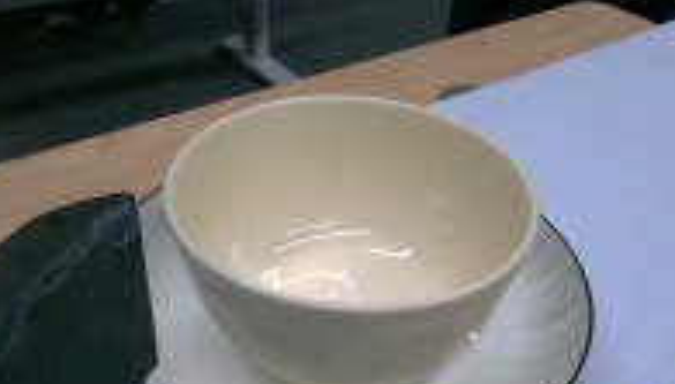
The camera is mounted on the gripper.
What's the z-distance of the surface at 254,223 from the camera? Report lengths in mm. Roughly is fine.
Answer: 296
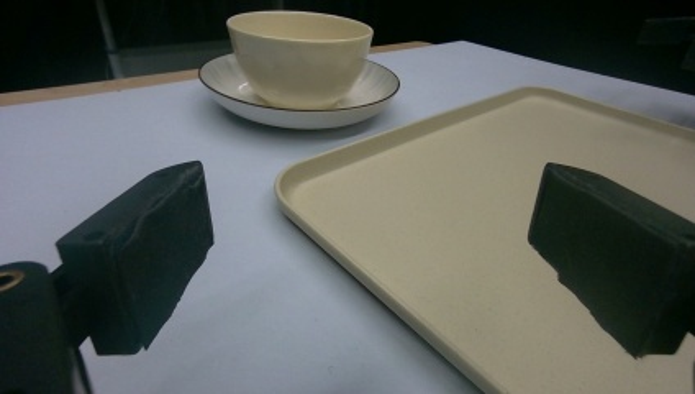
What's the z-distance of the surface at 213,291 from the camera? Report lengths in mm. Roughly is fine.
Answer: 153
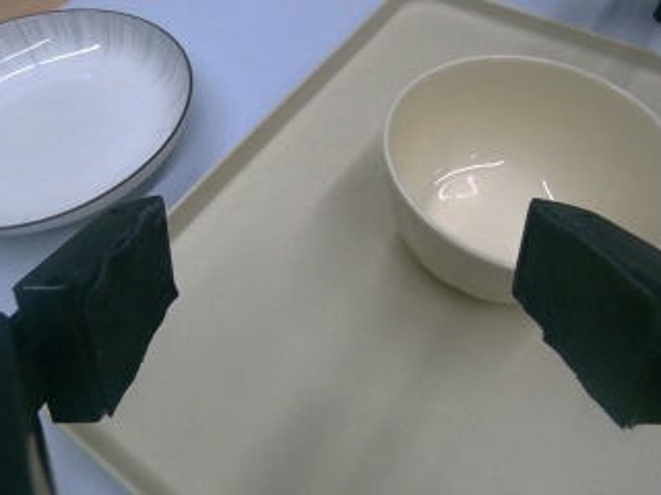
What's the z-distance of the surface at 370,339 from the camera? Report lengths in mm. Roughly is fine.
Answer: 207
